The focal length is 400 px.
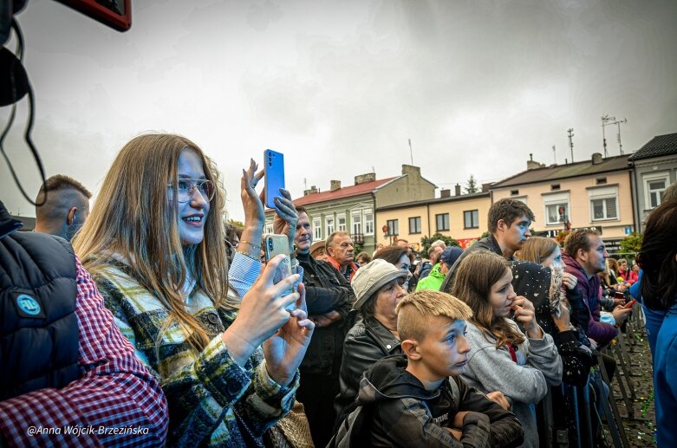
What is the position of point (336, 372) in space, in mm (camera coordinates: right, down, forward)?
(-17, 1444, 3930)

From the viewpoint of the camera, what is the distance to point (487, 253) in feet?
10.6

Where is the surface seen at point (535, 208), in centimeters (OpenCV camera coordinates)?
(1740, -138, 3569)

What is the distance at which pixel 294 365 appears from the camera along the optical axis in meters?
1.50

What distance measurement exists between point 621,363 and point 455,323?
550 centimetres

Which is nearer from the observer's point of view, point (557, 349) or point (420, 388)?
point (420, 388)

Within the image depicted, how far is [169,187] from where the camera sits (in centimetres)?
159

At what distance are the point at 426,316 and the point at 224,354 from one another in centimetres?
150

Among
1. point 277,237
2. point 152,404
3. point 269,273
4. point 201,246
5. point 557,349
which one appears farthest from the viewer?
point 557,349

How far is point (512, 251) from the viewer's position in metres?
4.61

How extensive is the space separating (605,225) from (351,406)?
3665 centimetres

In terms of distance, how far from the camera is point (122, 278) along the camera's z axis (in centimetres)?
139

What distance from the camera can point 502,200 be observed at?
15.5 feet

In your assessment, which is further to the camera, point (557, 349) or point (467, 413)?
point (557, 349)

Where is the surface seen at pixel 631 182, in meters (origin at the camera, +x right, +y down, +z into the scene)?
(22.64, -3.21, 31.17)

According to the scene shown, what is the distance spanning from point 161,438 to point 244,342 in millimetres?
310

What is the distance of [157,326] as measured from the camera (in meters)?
1.34

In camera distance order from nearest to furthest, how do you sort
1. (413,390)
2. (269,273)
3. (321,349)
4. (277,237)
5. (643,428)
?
1. (269,273)
2. (277,237)
3. (413,390)
4. (321,349)
5. (643,428)

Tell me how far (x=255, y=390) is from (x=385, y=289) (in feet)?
6.42

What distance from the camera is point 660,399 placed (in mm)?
2289

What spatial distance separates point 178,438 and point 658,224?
2.91 m

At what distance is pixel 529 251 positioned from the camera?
4.48 m

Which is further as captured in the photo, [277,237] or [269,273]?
[277,237]
